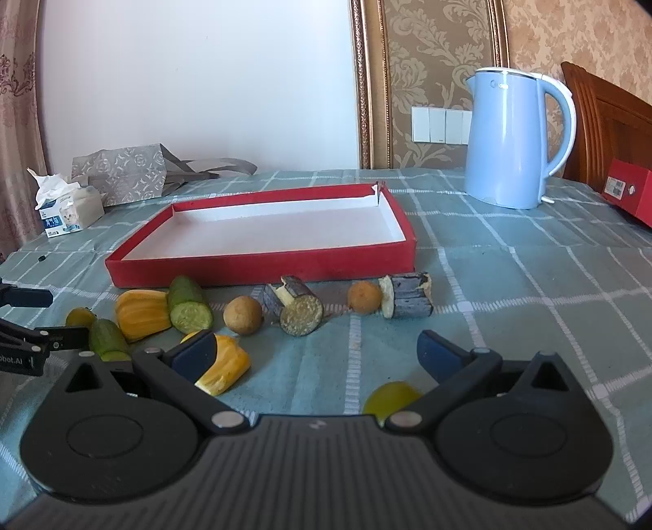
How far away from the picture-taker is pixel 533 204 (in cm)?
41.5

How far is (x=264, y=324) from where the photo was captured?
230 millimetres

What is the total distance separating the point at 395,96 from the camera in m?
0.643

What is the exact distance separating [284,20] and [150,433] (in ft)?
2.994

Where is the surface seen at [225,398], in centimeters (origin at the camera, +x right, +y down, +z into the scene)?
(-5.5, 8.6, 16.6)

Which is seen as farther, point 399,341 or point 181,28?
point 181,28

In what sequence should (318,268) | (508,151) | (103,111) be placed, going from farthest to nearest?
1. (103,111)
2. (508,151)
3. (318,268)

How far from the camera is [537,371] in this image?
6.4 cm

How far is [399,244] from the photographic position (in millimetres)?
252

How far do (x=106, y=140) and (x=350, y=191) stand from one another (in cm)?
95.1

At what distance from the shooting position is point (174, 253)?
0.346 metres

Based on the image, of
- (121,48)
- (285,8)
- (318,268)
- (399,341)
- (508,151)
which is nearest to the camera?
(399,341)

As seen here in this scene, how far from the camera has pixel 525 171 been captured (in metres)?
0.395

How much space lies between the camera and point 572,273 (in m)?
0.246

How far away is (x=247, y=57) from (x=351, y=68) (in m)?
0.294

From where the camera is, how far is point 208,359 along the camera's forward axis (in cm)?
11.3

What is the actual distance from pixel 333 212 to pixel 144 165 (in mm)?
441

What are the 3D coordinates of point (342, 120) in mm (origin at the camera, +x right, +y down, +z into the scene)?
(72, -374, 772)

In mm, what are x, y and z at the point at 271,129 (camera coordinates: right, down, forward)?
(-126, -362, 799)

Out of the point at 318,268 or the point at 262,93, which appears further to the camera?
the point at 262,93

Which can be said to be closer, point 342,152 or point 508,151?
point 508,151

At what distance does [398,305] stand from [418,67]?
65.9cm

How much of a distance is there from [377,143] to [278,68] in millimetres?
349
